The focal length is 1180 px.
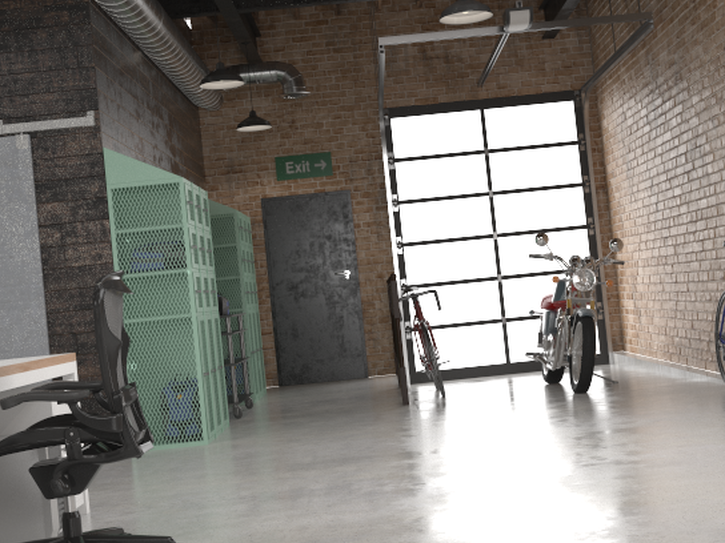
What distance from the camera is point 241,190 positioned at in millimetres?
13175

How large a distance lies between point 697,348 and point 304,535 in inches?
243

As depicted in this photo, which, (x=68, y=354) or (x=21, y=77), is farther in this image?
(x=21, y=77)

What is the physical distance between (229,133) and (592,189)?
4087mm

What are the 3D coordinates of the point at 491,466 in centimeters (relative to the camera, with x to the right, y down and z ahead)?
(64, 96, 583)

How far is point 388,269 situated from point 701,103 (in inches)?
192

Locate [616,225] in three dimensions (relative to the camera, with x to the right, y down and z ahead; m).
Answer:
(2.76, -0.50, 12.73)

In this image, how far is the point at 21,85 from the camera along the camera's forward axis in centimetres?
816

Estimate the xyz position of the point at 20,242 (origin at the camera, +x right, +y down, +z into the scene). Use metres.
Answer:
(-2.32, -0.20, 8.11)

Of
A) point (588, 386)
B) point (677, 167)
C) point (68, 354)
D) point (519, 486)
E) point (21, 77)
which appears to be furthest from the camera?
point (677, 167)

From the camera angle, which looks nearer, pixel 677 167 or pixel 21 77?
pixel 21 77

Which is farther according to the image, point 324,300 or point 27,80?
point 324,300

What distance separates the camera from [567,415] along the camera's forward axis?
7600mm

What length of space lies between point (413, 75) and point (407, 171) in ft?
3.54

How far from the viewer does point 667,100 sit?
1009 cm

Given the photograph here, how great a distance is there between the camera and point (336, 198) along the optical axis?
516 inches

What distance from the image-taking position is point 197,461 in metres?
7.26

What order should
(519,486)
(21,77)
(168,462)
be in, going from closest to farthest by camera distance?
(519,486)
(168,462)
(21,77)

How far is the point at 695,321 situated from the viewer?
994 cm

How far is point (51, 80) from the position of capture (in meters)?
8.15

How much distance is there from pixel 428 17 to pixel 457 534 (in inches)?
380

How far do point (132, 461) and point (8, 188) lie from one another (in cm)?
208

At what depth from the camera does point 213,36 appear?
13217mm
